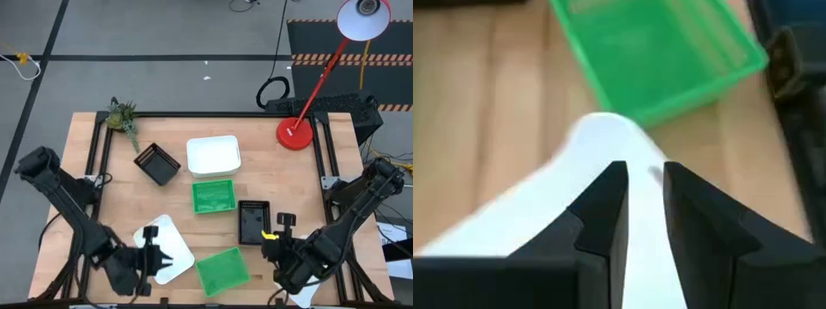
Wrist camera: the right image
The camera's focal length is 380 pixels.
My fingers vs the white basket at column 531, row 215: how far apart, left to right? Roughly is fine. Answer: 6 cm to the left, more or less.
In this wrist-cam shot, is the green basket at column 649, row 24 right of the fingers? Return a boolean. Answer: true
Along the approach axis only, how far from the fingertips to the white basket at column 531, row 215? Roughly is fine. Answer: Approx. 10 cm.
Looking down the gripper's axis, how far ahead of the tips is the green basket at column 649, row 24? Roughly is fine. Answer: Approximately 25 cm.
